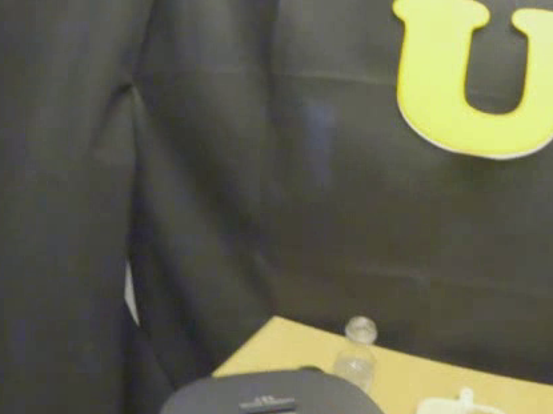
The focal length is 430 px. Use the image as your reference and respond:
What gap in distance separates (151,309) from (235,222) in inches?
13.62

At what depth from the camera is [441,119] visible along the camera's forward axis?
0.68m

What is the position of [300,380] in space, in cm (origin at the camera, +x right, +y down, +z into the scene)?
(1.9, 20.1, 40.4)

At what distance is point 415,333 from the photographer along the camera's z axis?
2.601 feet

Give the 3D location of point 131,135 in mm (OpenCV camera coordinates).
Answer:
(-312, -174, 860)

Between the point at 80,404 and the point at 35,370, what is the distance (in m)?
0.16

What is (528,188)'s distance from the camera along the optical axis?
65.4cm

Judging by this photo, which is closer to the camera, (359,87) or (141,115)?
(359,87)

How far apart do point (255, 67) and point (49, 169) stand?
1.459 feet

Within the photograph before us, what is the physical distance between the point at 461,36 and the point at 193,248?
2.316ft

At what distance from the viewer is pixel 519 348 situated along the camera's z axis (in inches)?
28.09

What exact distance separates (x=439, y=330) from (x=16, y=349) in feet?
2.78

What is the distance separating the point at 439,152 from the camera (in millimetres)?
699

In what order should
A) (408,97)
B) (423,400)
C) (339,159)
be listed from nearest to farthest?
1. (423,400)
2. (408,97)
3. (339,159)

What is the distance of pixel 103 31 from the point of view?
746 mm

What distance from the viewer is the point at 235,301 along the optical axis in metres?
0.90

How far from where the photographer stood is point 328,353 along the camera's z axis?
76.8 cm

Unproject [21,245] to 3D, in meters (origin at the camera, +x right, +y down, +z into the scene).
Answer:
(-0.478, 0.070, 0.689)

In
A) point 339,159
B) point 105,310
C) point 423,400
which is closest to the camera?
point 423,400

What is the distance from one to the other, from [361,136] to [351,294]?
35.4cm

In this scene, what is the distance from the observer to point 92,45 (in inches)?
29.09

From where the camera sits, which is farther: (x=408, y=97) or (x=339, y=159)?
(x=339, y=159)

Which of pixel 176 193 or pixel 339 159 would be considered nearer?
pixel 339 159
